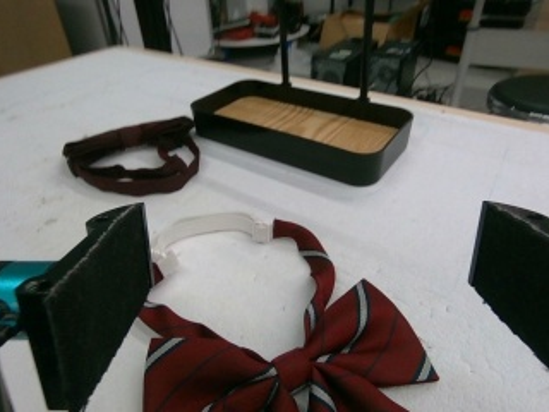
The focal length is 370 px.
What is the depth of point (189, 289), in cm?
21.9
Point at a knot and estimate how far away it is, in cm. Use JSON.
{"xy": [292, 364], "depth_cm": 16.2}
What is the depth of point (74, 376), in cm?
6.5
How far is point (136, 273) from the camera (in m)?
0.089
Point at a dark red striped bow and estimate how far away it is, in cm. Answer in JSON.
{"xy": [361, 354], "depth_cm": 17.0}
